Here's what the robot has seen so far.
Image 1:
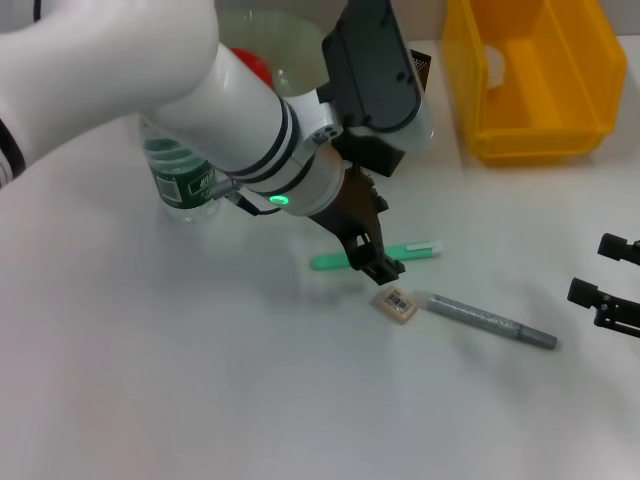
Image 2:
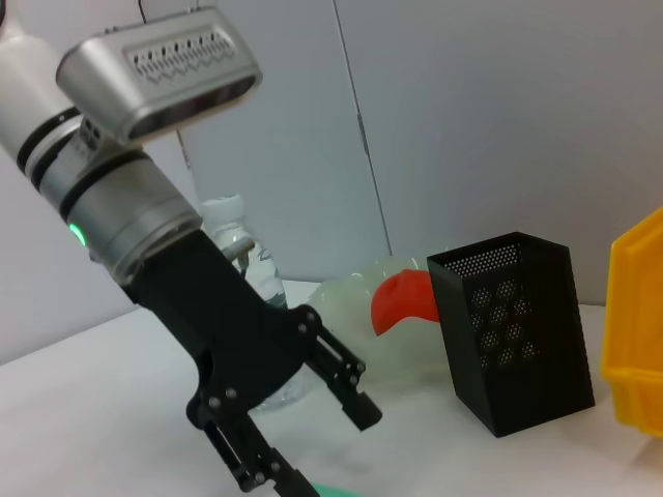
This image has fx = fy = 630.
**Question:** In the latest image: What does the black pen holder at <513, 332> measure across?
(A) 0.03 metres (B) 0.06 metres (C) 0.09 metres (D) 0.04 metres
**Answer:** (C) 0.09 metres

